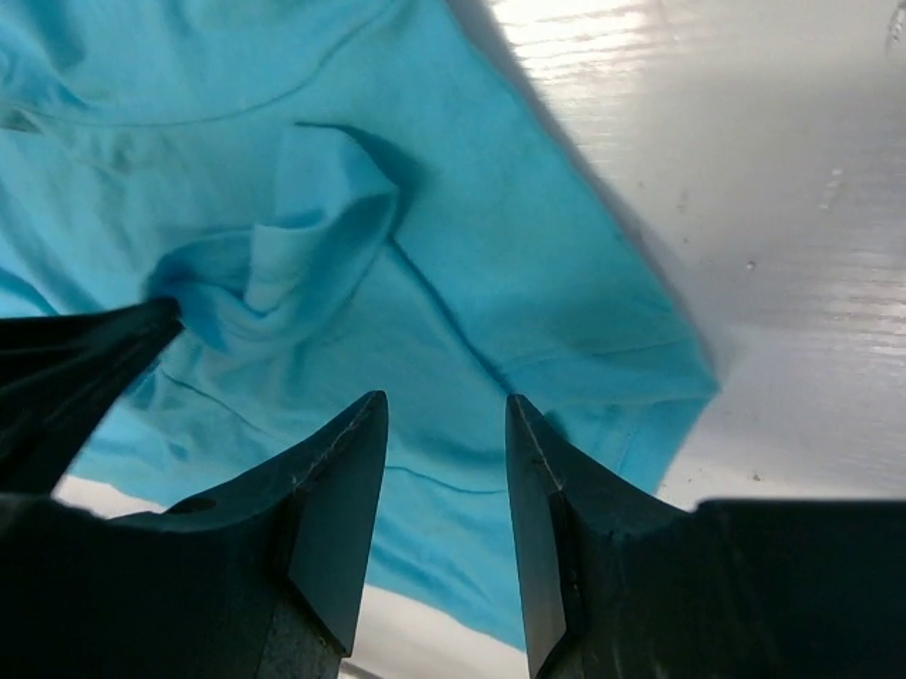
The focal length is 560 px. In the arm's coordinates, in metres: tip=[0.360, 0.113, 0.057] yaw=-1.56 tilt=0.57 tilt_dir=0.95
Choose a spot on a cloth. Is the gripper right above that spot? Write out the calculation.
Cloth: pixel (319, 170)
Where the gripper would land: (505, 336)
Offset right in the image ~ -0.058 m
Offset up in the image ~ 0.049 m
Image right, in the arm's axes = (cos(yaw), sin(yaw)) = (cos(-1.56), sin(-1.56)) = (0.011, -1.000)
Image up, in the arm's axes = (-sin(yaw), cos(yaw)) = (1.000, 0.011)
Move = offset right * image right + offset up * image up = -0.058 * (0.011, -1.000) + 0.049 * (1.000, 0.011) = (0.048, 0.059) m
New position = tip + move = (0.360, 0.113) + (0.048, 0.059) = (0.408, 0.172) m
Length of the move = sqrt(0.048**2 + 0.059**2) = 0.076 m
Lined up (within 0.02 m)? 0.076 >= 0.02, so no
